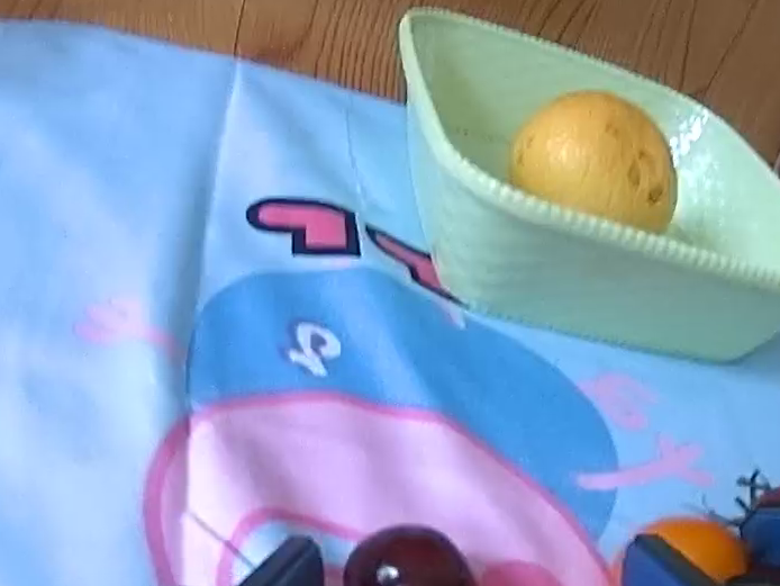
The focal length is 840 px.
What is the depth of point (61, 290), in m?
0.212
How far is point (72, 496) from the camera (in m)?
0.170
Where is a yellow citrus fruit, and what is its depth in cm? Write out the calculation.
Pixel: (588, 152)
Endpoints: (518, 130), (676, 176)
Size in the image = sqrt((676 - 518)^2 + (176 - 130)^2) = 165 px
Actual size: about 6.0 cm
Distance = focal length * actual size / size in the image = 840 * 6.0 / 165 = 30.5 cm
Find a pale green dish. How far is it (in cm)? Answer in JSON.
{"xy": [488, 243], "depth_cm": 26.0}
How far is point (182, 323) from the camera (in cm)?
22.2
